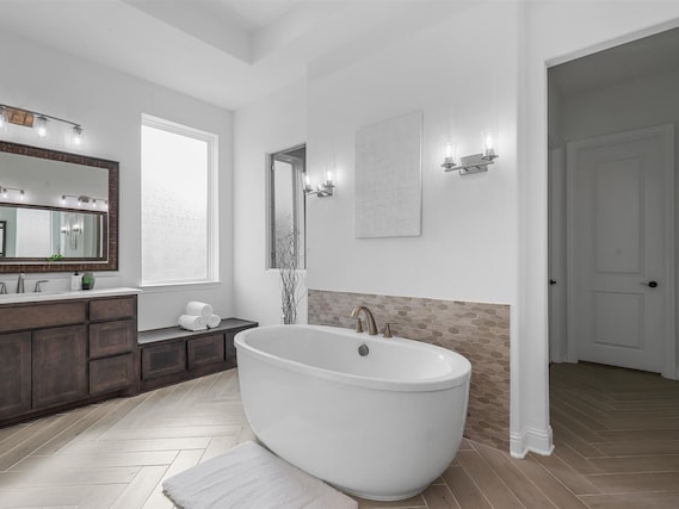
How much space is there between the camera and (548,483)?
80.2 inches

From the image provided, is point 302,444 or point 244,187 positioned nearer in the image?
point 302,444

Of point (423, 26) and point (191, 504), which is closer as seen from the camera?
point (191, 504)

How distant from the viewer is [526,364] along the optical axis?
241 centimetres

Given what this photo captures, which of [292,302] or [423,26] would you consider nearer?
[423,26]

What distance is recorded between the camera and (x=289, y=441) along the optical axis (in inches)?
83.7

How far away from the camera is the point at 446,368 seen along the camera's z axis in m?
2.12

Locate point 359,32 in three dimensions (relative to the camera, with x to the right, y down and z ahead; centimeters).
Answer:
(16, -170, 298)

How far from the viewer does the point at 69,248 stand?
3380 millimetres

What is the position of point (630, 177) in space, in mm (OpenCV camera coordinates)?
(2903, -773, 3898)

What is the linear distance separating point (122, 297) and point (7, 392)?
960 mm

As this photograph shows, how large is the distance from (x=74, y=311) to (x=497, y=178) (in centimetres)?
322

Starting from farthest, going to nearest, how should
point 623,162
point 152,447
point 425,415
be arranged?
point 623,162
point 152,447
point 425,415

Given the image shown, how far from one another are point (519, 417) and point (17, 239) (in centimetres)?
390

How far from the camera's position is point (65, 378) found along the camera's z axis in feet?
9.62

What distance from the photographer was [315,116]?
11.5ft

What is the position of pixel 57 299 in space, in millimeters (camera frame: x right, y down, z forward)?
(-2110, 340, 2894)

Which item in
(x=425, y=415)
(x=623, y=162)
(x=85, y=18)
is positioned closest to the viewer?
(x=425, y=415)

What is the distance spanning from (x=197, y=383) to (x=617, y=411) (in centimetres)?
349

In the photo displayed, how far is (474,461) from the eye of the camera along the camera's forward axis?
2.27 metres

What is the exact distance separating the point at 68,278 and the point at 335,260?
2338 mm

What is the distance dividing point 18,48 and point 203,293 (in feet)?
8.80

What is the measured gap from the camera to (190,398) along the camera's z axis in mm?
3265
